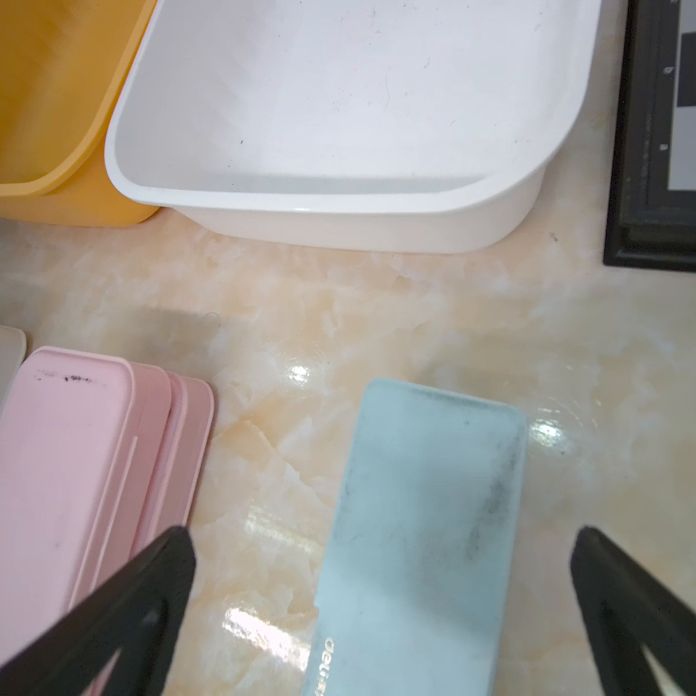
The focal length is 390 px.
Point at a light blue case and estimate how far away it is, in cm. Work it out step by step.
Location: (413, 578)
Opposite edges: (330, 535), (510, 561)
Size in the image = √((510 − 330)² + (561 − 535)²) = 182 px
Physical size ≈ 6.3 cm
Depth = focal length × physical size ÷ size in the image = 390 × 6.3 ÷ 182 = 13.5 cm
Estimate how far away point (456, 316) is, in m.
0.208
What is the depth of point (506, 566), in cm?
12.5
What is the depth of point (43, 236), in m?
0.345
